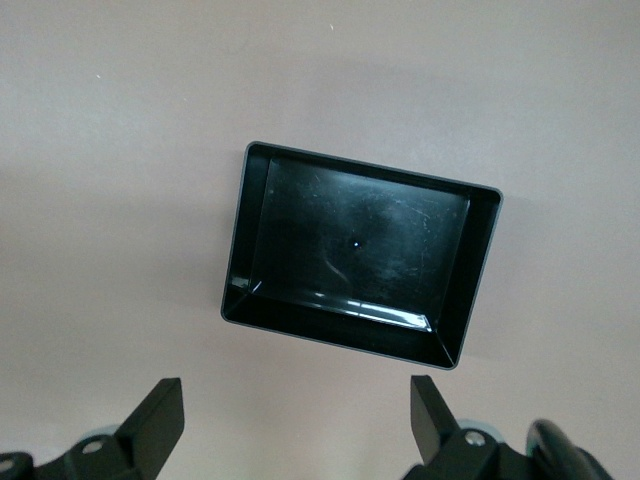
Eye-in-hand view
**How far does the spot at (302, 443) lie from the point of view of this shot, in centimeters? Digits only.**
65.0

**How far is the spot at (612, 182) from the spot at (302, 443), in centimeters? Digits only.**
62.3

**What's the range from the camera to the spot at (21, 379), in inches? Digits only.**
27.0

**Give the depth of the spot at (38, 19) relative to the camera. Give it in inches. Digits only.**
22.9

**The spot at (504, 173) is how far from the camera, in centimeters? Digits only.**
55.3

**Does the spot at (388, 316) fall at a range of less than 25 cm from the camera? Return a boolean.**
false

